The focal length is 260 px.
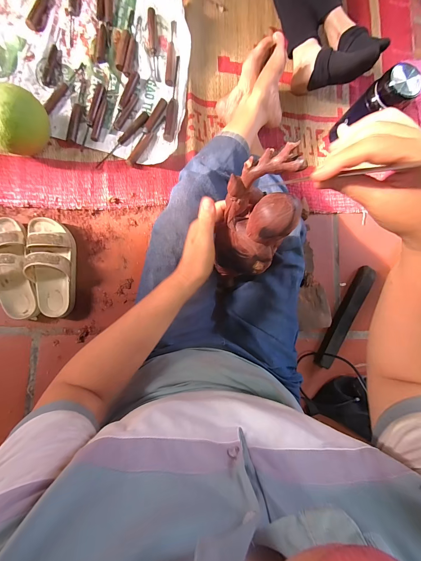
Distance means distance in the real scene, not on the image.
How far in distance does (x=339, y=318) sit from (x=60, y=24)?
3.389 feet

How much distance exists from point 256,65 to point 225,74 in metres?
0.13

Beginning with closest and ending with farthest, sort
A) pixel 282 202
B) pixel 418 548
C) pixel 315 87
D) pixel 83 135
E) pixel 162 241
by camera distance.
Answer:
pixel 418 548 < pixel 282 202 < pixel 162 241 < pixel 83 135 < pixel 315 87

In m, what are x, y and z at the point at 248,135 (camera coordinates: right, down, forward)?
(0.086, -0.323, 0.570)

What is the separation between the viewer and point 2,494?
0.17m

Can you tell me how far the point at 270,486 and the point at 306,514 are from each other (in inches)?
1.96

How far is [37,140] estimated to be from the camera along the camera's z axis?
57.8cm

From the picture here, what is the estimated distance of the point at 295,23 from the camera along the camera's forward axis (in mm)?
739

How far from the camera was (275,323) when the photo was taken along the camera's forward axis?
0.47 meters

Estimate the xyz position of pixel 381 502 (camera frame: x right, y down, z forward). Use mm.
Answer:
(131, 170, 195)

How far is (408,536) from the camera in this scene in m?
0.18

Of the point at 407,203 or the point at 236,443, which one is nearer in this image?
the point at 407,203

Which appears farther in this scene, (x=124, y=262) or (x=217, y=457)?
(x=124, y=262)

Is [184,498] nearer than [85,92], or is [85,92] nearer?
[184,498]

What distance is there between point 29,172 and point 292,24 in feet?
2.76

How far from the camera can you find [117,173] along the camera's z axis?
651 millimetres

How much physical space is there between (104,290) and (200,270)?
0.38 meters

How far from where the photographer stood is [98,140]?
0.65m

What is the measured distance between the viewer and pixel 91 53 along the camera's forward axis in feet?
2.12

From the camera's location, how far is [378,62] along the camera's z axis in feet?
2.49

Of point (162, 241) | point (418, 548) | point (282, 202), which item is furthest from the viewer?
point (162, 241)

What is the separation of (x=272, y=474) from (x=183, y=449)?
77mm

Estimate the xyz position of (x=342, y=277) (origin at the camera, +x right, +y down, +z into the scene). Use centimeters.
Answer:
(37.6, -1.0, 72.9)
